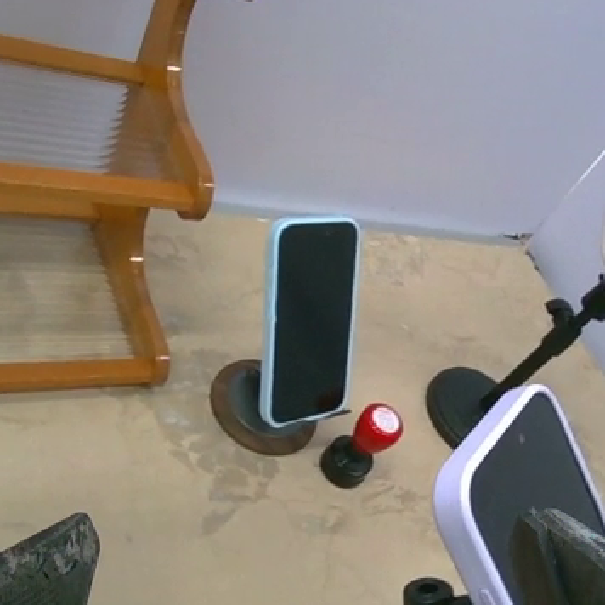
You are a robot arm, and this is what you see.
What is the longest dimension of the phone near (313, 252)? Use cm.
about 14.8cm
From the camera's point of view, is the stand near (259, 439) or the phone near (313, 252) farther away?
the stand
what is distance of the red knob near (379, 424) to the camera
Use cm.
about 55.6cm
